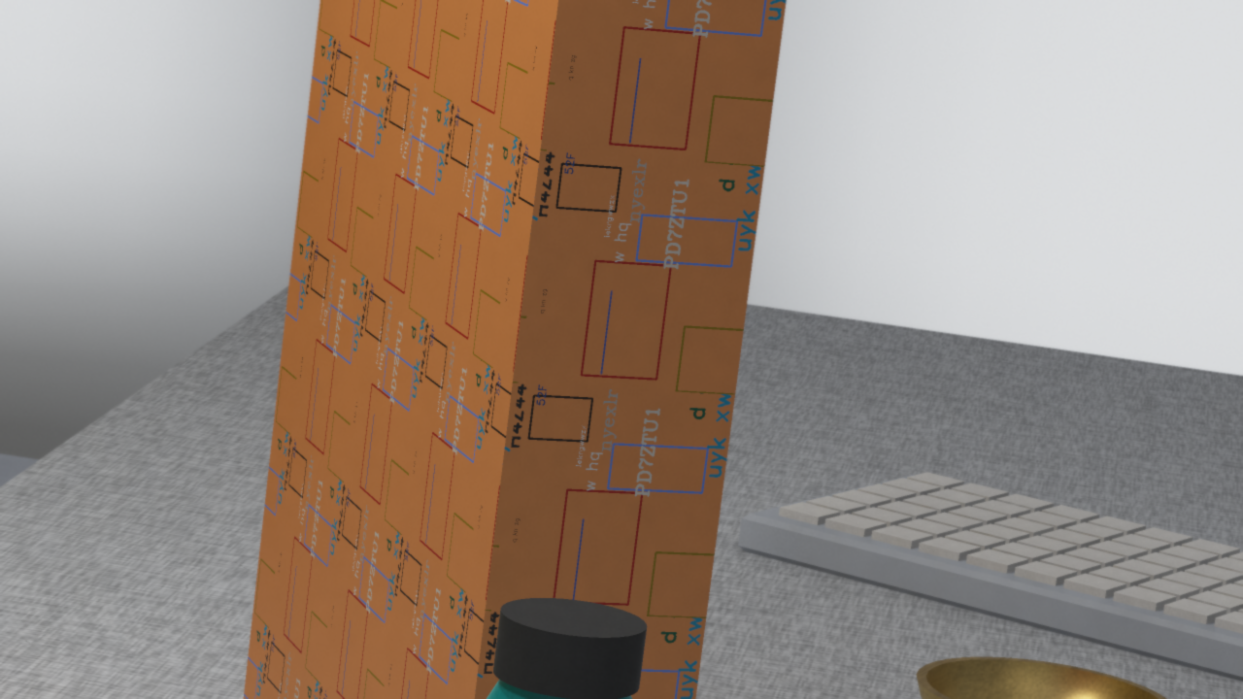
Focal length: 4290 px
Query: Find the distance between point column 1060, row 473 and the camera. [m]
Result: 1.74 m
Query: Is point column 253, row 474 less than 2 m from the camera?
Result: yes
Query: Is the distance from the camera to point column 609, row 651 greater than the distance to point column 273, row 357?
Result: no
Query: How much further from the lens than point column 511, row 536 is point column 1204, row 487, in m?
Result: 0.76 m
Query: what depth is point column 488, row 421 at
[m]
Result: 1.00 m
Query: Point column 1060, row 473 is how far from point column 511, row 536, in m?
Result: 0.78 m
